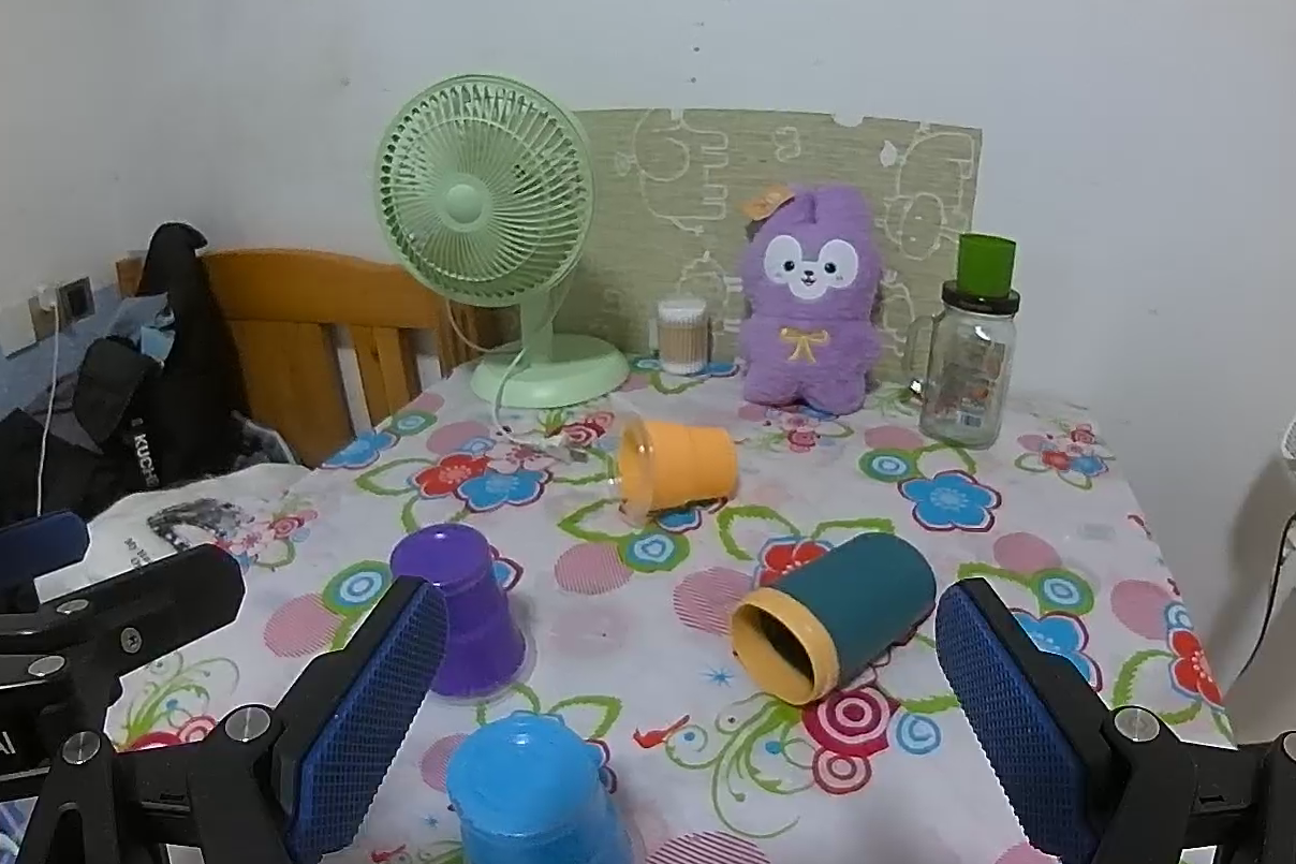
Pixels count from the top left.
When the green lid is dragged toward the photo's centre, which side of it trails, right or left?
right
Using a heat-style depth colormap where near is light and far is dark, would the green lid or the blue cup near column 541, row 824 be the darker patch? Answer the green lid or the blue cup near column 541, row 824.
the green lid
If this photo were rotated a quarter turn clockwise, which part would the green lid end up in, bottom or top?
bottom
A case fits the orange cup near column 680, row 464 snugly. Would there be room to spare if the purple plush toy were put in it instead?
no
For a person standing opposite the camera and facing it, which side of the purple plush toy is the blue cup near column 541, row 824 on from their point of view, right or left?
right
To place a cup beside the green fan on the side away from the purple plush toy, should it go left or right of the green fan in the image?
left
